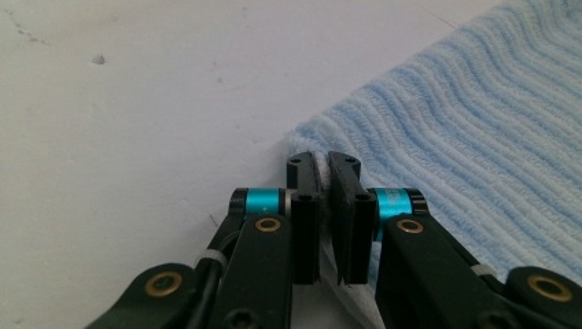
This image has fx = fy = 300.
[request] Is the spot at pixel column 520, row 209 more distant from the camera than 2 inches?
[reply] yes
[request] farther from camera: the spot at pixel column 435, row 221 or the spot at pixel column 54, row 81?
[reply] the spot at pixel column 54, row 81
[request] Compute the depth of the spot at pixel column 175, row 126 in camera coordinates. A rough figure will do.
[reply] 5 inches
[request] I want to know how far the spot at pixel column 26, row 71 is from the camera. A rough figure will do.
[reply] 5 inches
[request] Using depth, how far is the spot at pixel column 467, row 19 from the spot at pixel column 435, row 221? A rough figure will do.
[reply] 8 inches
